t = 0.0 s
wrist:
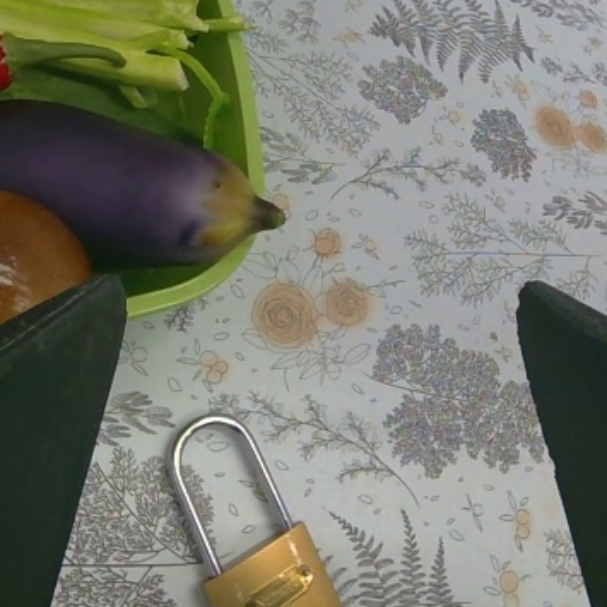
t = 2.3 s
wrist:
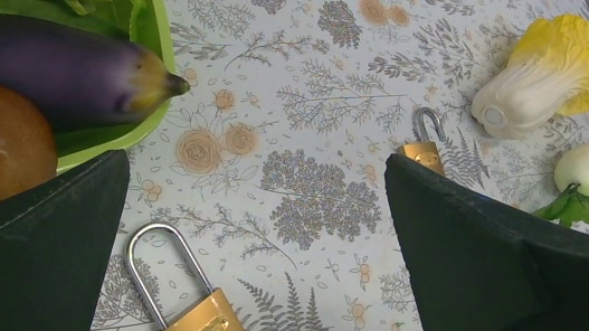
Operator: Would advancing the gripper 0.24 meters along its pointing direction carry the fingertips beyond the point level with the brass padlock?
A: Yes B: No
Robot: A
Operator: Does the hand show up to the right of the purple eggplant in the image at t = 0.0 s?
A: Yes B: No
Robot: A
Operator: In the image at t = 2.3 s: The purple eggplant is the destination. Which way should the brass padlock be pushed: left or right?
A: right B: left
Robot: B
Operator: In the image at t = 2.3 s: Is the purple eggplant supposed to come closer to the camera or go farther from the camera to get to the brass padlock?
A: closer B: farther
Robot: B
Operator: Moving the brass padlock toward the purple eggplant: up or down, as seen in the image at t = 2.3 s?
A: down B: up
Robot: B
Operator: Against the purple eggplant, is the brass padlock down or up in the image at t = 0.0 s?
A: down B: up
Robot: A
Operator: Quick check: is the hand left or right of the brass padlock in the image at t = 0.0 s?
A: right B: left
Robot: A
